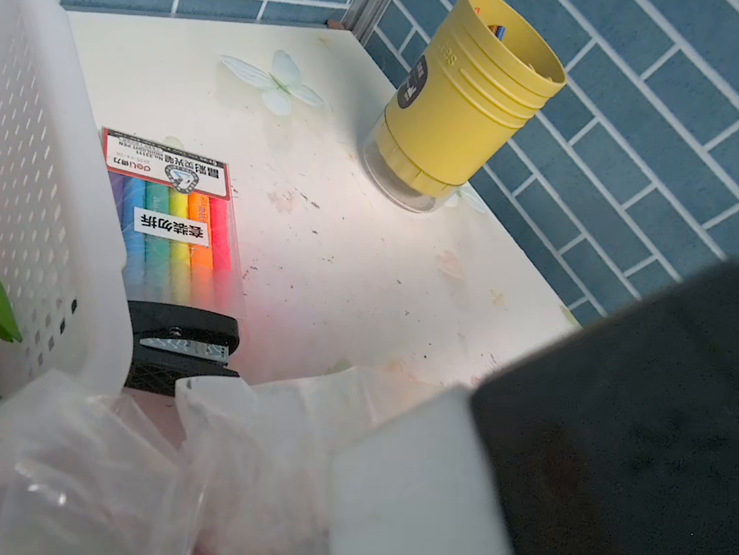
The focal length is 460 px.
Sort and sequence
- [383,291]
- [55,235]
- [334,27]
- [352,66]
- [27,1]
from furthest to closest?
[334,27]
[352,66]
[383,291]
[27,1]
[55,235]

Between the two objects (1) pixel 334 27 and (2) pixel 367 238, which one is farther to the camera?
(1) pixel 334 27

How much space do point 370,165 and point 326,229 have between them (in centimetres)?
11.3

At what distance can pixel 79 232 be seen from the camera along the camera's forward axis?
6.24 inches

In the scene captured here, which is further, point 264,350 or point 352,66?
point 352,66

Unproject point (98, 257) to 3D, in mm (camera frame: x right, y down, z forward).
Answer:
(-101, -7, 155)

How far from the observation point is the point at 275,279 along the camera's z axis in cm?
34.2

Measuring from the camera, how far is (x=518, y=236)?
65.5cm

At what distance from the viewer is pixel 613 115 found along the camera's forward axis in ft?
1.857

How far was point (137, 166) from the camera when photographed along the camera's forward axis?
300 mm

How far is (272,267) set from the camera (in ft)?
1.138

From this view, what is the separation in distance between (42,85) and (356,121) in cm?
38.0

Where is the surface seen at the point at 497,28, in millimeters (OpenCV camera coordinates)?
(108, -208, 471)

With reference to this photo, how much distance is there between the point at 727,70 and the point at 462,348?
340mm

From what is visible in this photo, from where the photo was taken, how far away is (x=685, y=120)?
1.753ft

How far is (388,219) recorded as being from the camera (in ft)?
1.556

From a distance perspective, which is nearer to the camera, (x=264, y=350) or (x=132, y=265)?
(x=132, y=265)

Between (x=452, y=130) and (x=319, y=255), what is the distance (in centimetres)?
15.9

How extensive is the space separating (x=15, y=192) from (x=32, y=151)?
0.090 feet

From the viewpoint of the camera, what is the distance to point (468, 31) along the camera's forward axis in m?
0.404

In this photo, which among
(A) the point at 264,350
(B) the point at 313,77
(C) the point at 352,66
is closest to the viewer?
(A) the point at 264,350

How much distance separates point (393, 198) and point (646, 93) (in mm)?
273

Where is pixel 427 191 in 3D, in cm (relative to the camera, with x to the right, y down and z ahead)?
(5.1, -7.6, 48.1)
